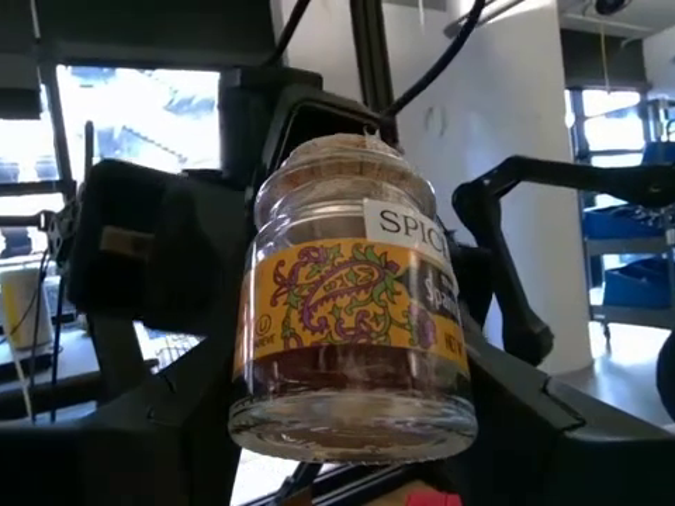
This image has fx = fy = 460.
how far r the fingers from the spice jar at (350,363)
roughly 4.2 centimetres
